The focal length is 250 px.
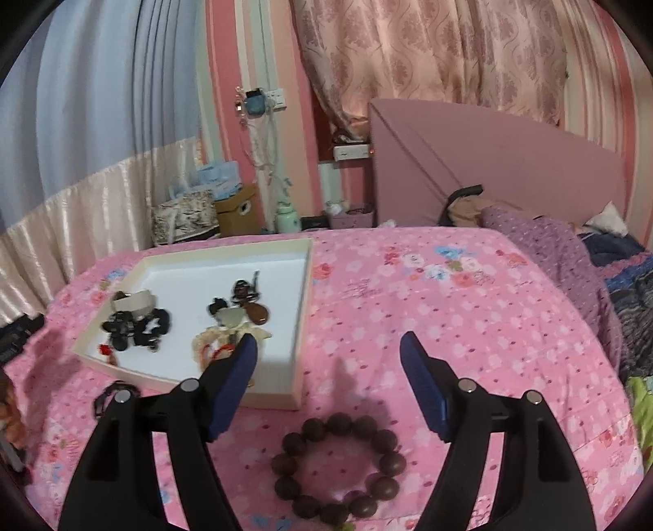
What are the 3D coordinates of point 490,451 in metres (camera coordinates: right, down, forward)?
(0.124, 0.138, 0.121)

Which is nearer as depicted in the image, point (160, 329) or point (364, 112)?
point (160, 329)

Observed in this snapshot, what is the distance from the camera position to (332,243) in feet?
1.300

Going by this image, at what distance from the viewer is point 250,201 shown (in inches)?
41.55

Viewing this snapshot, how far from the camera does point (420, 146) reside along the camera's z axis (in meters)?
0.851

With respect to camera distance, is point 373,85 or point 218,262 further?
point 373,85

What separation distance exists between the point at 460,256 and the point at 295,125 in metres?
0.897

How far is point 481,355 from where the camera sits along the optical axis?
19.5 centimetres

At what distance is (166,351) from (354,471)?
238 mm

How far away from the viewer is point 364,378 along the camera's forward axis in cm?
20.2

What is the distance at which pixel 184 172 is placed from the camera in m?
0.971

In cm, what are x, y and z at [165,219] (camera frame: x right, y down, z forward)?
(-53.5, -16.4, 70.4)

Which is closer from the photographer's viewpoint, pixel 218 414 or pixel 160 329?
pixel 218 414

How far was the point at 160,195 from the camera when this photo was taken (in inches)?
29.64

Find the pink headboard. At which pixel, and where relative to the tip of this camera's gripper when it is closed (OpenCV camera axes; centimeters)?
(489,163), offset (69.6, -48.7, 71.4)

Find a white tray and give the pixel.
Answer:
(297, 327)

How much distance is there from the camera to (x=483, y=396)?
0.203 ft

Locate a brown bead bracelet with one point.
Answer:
[338,466]

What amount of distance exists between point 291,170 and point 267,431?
1.042 meters

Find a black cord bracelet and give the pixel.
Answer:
[108,393]

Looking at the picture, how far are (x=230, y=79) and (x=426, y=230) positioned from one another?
1033mm
